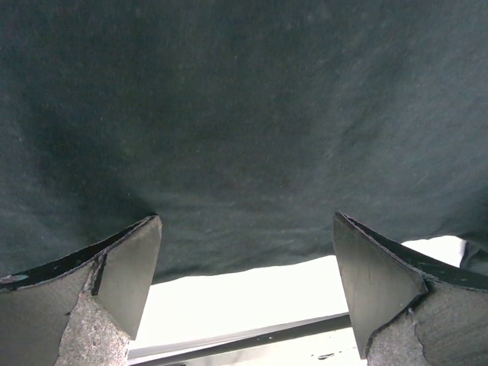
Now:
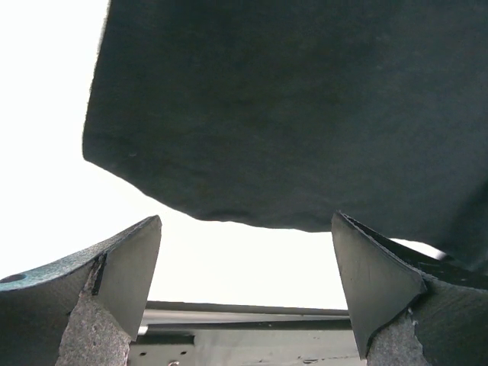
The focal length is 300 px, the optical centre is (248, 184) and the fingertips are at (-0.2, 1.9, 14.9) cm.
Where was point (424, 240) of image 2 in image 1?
[448, 233]
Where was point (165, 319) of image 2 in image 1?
[154, 357]
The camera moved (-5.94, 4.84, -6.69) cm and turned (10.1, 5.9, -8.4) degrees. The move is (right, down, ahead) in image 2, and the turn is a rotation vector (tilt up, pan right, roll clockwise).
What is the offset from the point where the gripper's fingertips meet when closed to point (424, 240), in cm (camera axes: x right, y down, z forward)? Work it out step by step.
Match in image 1: (448, 233)
Lens distortion: small
Without the rotation = (448, 233) rotated by (-10.1, -5.9, 8.4) degrees = (402, 311)
Disparity in y = 311 - 240 = 71 px
Pixels from centre = 311 - 184 = 127 px
Depth = (focal length × move down - pixels from centre × move ahead) / disparity = (300 × 4.84 - 127 × (-6.69)) / 71 = (1452 - (-849.63)) / 71 = 2301.63 / 71 = 32.4 cm
Right of the camera ≈ 19.3 cm
Down from the camera ≈ 6.2 cm
Offset = (right, down, depth) - fingertips = (19.3, 6.2, 32.4) - (-0.2, 1.9, 14.9) = (19.5, 4.3, 17.5) cm
Between the fingers? no
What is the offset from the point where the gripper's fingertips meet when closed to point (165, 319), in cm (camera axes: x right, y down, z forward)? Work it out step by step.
Match in image 1: (154, 357)
Lens distortion: small
Without the rotation = (154, 357) rotated by (-10.1, -5.9, 8.4) degrees = (70, 425)
Disparity in y = 425 - 319 = 106 px
Pixels from centre = 425 - 184 = 241 px
Depth = (focal length × move down - pixels from centre × move ahead) / disparity = (300 × 4.84 - 241 × (-6.69)) / 106 = (1452 - (-1612.29)) / 106 = 3064.29 / 106 = 28.9 cm
Right of the camera ≈ -8.0 cm
Down from the camera ≈ 13.2 cm
Offset = (right, down, depth) - fingertips = (-8.0, 13.2, 28.9) - (-0.2, 1.9, 14.9) = (-7.8, 11.3, 14.0) cm
Between the fingers? no
